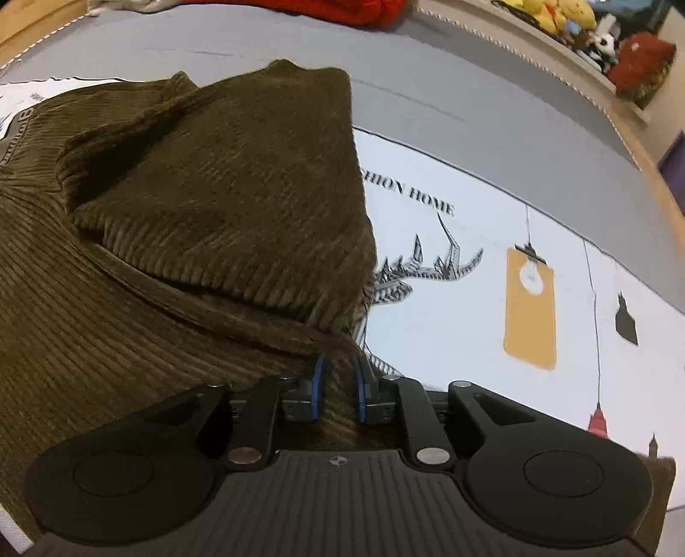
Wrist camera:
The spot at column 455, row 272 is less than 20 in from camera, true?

yes

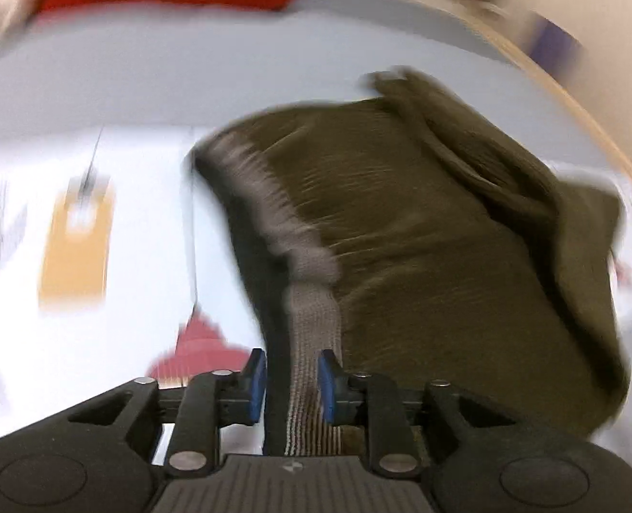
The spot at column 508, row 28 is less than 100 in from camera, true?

yes

